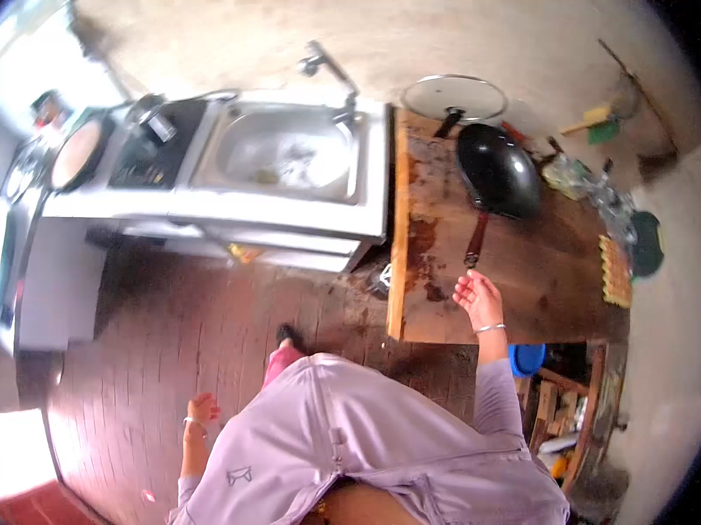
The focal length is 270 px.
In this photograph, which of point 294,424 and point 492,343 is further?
point 492,343

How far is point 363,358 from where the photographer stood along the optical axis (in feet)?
4.312

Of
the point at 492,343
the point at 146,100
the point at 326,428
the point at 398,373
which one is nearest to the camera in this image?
the point at 326,428

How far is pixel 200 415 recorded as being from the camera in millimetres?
435

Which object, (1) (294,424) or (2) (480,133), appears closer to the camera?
(1) (294,424)

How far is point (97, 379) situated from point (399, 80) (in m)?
2.340

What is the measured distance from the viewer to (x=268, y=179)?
0.792 meters

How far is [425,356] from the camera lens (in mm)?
1325

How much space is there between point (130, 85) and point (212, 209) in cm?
69.1

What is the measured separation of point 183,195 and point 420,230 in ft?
2.232

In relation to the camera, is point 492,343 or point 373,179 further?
point 373,179

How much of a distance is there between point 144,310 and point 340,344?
1.140 metres

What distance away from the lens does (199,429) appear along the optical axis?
0.392m

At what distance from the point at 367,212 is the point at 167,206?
23.07 inches

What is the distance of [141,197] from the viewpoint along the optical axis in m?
0.623

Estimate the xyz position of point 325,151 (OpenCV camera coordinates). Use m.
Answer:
(-0.078, -0.364, 0.825)

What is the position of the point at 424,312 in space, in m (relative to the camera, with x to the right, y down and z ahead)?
(0.191, 0.128, 0.667)

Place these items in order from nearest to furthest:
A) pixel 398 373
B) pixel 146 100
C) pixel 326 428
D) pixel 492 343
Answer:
pixel 326 428 < pixel 492 343 < pixel 146 100 < pixel 398 373

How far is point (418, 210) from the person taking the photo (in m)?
0.725

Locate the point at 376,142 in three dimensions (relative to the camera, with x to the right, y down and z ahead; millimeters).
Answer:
(84, -365, 765)

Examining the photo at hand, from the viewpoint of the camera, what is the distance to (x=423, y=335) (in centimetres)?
65.7

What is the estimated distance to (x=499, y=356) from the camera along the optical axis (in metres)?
0.381

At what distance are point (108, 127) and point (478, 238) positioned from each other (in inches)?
51.11
